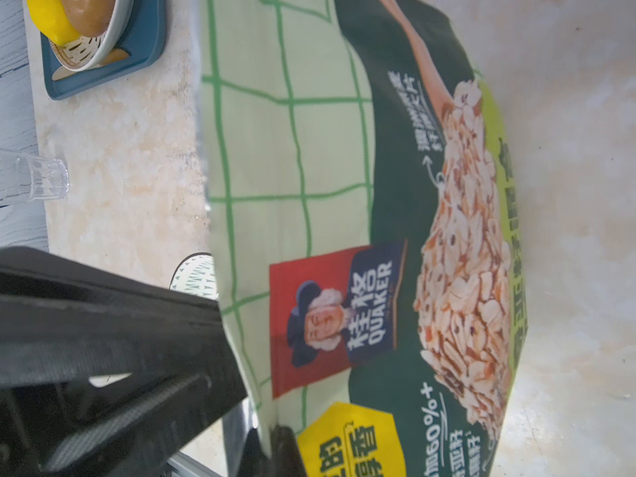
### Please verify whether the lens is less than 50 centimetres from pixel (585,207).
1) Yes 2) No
1) Yes

